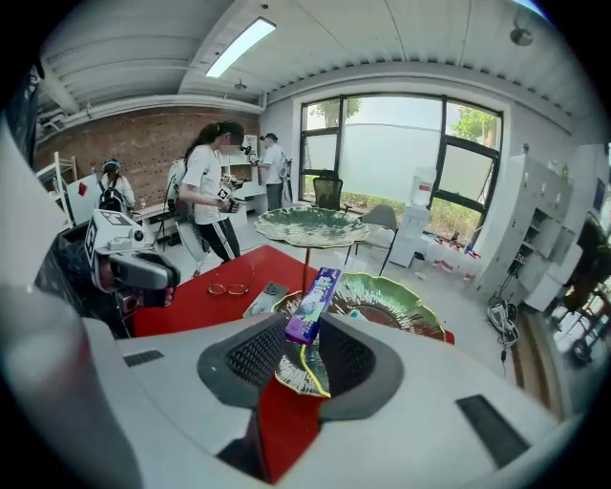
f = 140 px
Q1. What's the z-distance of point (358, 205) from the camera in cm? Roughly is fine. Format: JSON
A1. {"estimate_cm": 272}

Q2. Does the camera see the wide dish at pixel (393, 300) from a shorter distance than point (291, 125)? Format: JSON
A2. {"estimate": true}

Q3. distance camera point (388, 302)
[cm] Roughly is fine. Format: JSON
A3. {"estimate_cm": 20}

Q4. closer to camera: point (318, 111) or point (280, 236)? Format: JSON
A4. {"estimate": "point (280, 236)"}

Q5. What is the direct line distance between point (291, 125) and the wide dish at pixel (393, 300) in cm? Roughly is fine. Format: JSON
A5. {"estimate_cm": 349}

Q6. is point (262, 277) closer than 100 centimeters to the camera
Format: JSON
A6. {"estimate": true}

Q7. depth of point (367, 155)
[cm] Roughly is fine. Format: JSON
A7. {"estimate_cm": 223}

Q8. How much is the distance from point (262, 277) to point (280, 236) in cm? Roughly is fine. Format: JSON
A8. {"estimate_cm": 36}

